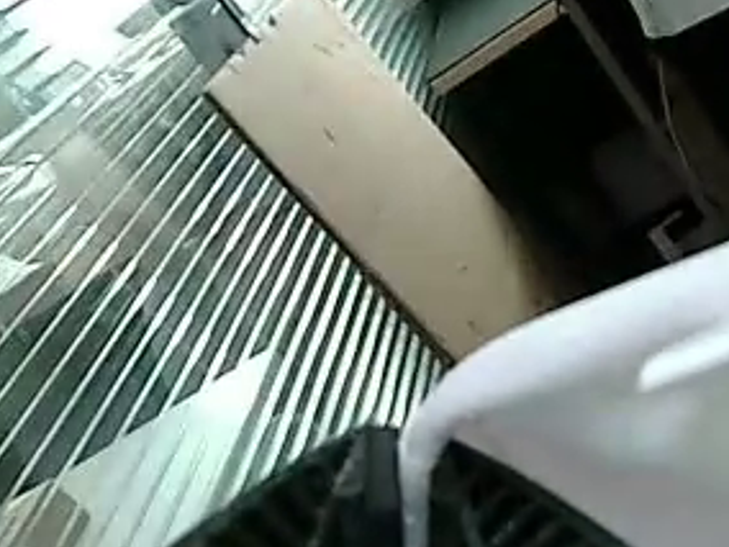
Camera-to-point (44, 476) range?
1.10 m
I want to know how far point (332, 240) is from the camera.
1.79 m
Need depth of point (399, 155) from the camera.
1.91 m
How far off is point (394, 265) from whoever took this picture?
1.82 m
